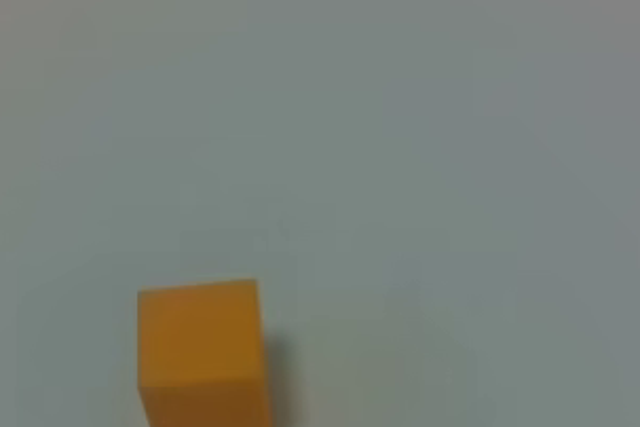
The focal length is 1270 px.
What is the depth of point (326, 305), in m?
0.453
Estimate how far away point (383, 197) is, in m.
0.484
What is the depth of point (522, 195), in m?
0.477
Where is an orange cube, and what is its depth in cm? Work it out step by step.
Pixel: (201, 364)
Edges: (138, 375), (264, 359)
Span in pixels = sqrt((264 - 138)**2 + (375 - 359)**2) = 127 px
Real span ~ 3.9 cm
Distance from the camera = focal length * real span / span in pixels = 1270 * 3.9 / 127 = 39.0 cm
